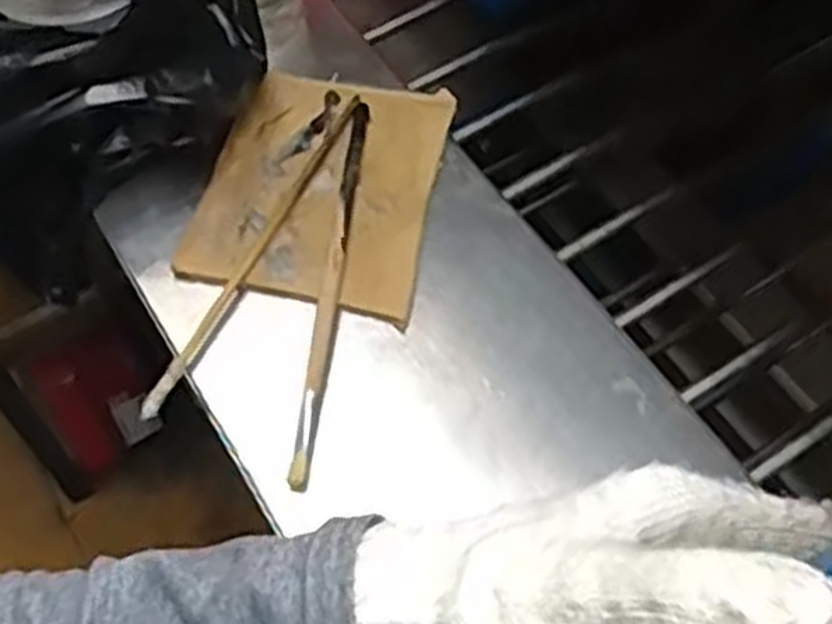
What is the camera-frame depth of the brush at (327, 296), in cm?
65.4
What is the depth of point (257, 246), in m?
0.67
